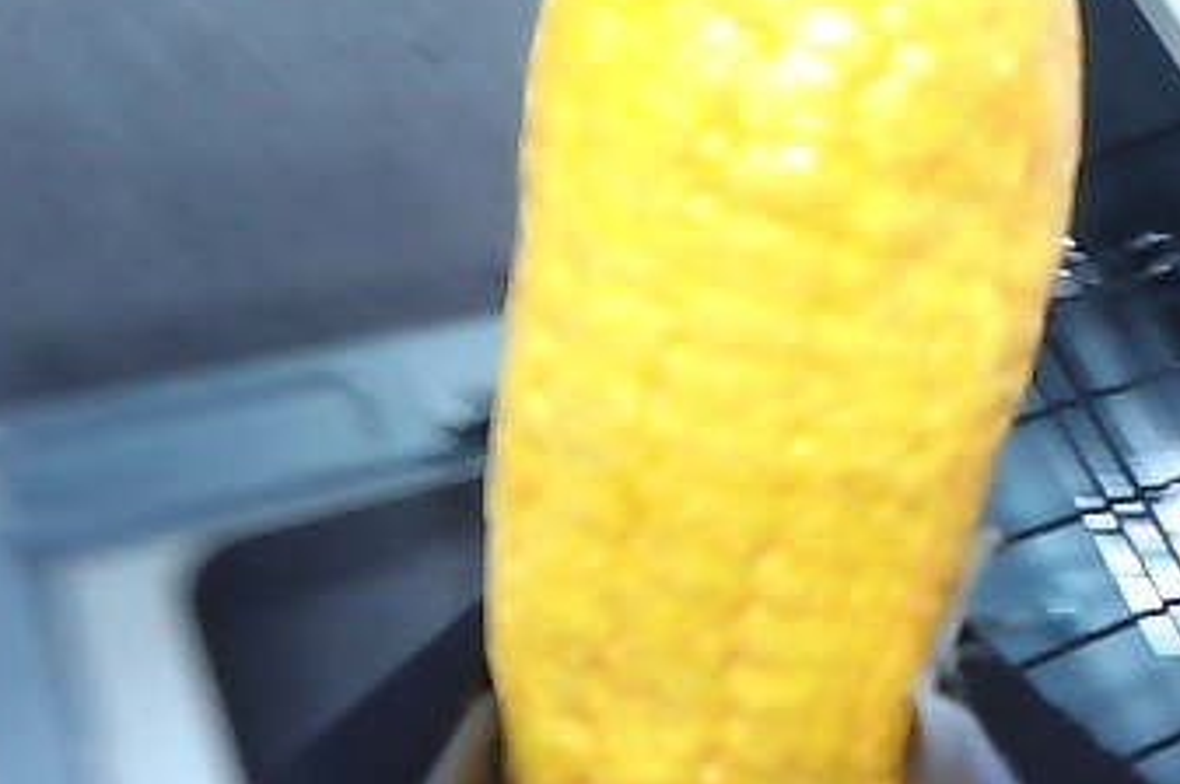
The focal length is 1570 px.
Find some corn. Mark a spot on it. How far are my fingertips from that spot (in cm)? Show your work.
Where the fingertips would meet: pixel (709, 642), depth ≈ 13.4 cm
Corn: pixel (772, 519), depth ≈ 10.0 cm
Ahead = object depth - fingertip depth = 10.0 - 13.4 = -3.4 cm
Right of the fingertips ≈ 0.4 cm
Down from the fingertips ≈ -1.4 cm
Straight-line distance = √(ahead² + right² + down²) = √((-3.4)² + 0.4² + (-1.4)²) = 3.7 cm
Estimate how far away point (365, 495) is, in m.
0.353
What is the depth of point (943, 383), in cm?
10.1
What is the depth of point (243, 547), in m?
0.335
